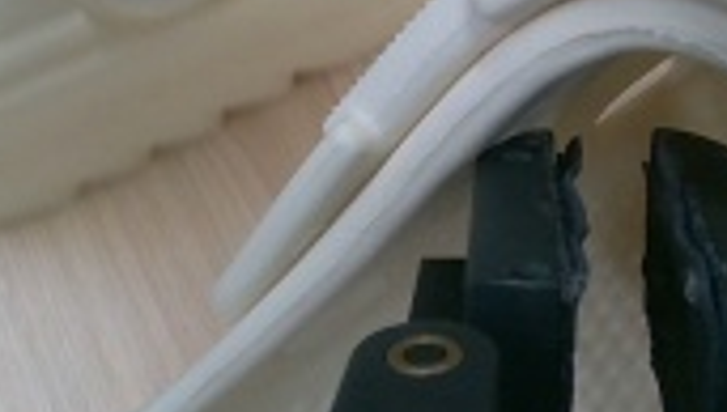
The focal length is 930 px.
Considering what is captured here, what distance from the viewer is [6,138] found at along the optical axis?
6.74 inches

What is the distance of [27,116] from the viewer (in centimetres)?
16.7

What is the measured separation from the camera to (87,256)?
0.192m

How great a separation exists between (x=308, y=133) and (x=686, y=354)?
0.117 m

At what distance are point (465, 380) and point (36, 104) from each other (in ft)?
0.384

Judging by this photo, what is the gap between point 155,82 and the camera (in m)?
0.169

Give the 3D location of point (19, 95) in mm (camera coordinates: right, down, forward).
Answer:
(-55, -18, 161)

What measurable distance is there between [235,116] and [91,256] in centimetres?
3.8

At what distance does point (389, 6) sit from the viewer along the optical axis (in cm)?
17.3

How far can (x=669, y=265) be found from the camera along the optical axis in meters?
0.085

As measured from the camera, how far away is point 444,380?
0.070m

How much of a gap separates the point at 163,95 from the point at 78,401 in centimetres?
5.9

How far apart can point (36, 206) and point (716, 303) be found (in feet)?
0.502

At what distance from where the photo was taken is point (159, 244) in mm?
188

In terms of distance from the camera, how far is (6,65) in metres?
0.155

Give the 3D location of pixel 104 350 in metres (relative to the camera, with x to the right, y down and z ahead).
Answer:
(-0.047, 0.027, 0.186)

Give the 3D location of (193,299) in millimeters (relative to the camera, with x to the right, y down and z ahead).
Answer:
(-31, 17, 183)
